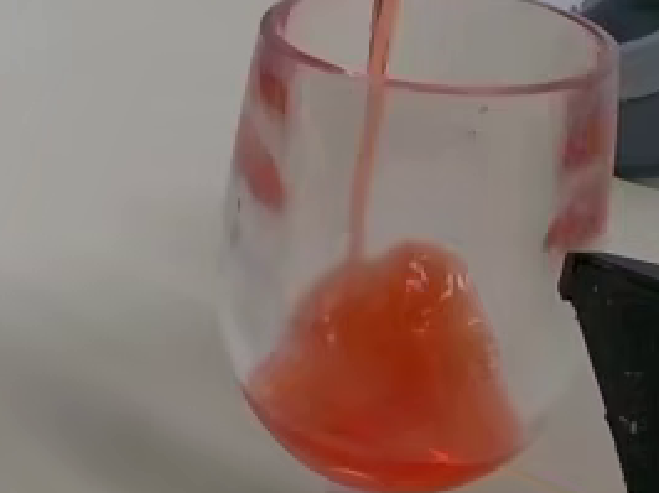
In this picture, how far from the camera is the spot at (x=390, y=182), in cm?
16.5

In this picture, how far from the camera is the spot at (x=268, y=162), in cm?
17.5

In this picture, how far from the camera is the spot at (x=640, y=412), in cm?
9.7

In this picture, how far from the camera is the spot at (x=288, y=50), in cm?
16.7

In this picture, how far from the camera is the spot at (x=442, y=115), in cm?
15.9

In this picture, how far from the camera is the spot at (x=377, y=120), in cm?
16.1

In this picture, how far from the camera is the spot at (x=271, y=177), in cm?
17.5

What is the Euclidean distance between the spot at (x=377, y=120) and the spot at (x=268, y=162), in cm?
2.4

